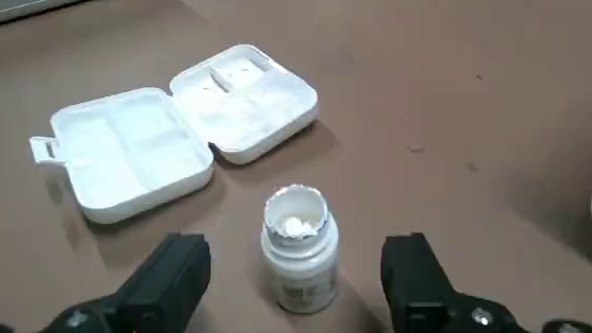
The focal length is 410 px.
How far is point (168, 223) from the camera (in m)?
0.23
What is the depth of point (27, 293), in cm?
19.8
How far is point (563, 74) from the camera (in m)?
0.32
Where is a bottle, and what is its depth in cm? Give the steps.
Location: (300, 233)
Edge pixels: (262, 249), (337, 249)
Span in pixels = 337 - 262 = 75 px
Real span: about 3.0 cm
Distance = focal length * real span / span in pixels = 410 * 3.0 / 75 = 16.4 cm
